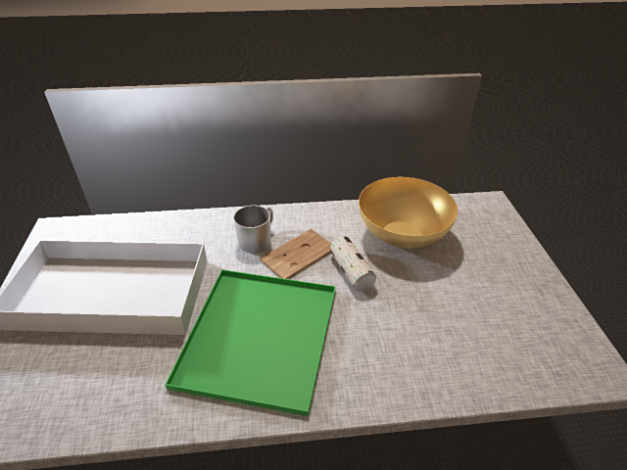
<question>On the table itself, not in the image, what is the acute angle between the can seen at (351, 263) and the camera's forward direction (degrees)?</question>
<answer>Around 23 deg</answer>
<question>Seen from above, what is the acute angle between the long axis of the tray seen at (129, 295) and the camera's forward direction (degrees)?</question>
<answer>Around 89 deg</answer>
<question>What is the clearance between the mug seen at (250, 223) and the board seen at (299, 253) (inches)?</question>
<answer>Around 0.8 in</answer>
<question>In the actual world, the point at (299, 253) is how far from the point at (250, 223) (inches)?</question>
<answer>Around 5.8 in</answer>
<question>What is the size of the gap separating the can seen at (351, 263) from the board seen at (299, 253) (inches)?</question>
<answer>Around 0.3 in</answer>
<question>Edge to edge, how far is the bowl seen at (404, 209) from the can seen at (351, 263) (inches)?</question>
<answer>Around 1.9 in</answer>
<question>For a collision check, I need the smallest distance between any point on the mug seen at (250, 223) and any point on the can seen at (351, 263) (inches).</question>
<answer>Around 5.7 in</answer>
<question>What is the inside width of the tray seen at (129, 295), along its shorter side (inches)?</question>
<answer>Around 8.0 in</answer>
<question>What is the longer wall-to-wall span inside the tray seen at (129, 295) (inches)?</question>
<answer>Around 14.3 in</answer>
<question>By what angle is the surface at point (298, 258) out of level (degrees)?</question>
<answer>Around 2 deg</answer>
